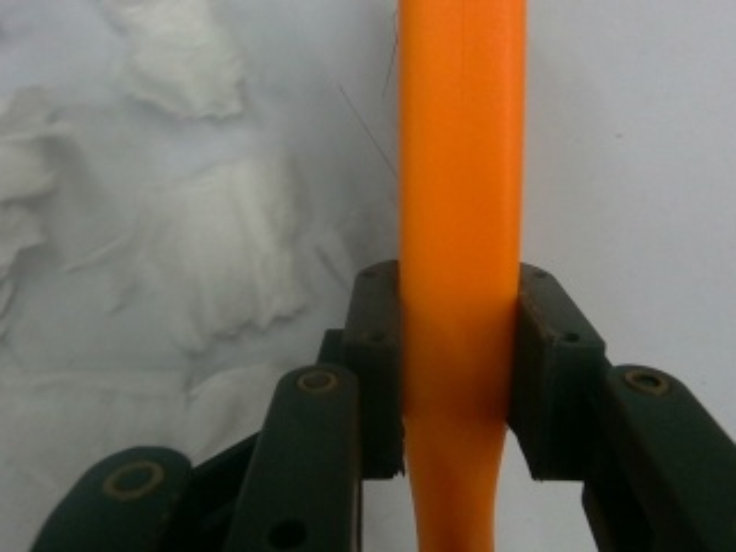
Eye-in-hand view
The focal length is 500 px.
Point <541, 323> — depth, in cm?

7.9 centimeters.

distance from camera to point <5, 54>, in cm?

15.2 centimeters.

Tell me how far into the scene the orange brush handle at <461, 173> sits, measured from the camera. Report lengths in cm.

8.4 centimeters.

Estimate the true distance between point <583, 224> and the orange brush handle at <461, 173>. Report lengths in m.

0.100 meters.

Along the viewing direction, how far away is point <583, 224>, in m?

0.166 meters.

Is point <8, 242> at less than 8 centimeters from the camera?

No.

